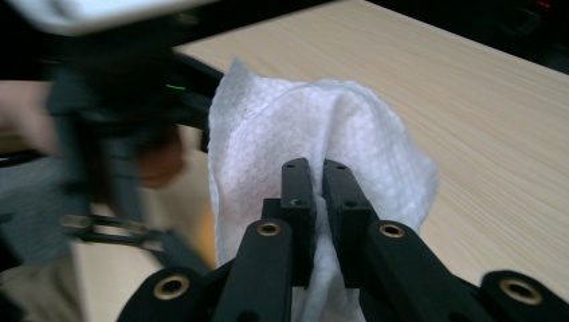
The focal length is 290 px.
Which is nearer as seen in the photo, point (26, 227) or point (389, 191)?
point (389, 191)

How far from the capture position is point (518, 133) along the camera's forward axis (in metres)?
0.317

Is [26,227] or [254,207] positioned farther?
[26,227]

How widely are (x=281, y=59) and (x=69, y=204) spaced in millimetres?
385

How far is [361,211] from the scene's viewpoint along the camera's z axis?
74mm

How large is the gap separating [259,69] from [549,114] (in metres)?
0.366

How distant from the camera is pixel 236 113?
5.46 inches

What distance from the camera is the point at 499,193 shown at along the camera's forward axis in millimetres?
262

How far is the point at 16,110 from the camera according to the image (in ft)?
0.598

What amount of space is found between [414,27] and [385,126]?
48.1cm

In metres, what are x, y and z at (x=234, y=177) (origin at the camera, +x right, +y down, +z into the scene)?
(-0.020, 0.007, 0.119)

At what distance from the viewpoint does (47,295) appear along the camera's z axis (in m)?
0.303

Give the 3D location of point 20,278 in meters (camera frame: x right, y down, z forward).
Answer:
(-0.295, 0.132, 0.325)

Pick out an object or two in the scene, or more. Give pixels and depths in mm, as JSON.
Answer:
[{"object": "white wet wipe", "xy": [316, 128], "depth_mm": 125}]

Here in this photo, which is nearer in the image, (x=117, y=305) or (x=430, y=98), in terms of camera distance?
(x=117, y=305)

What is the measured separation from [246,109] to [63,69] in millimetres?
88

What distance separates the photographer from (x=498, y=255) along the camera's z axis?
222mm

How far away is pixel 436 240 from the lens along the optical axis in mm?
232
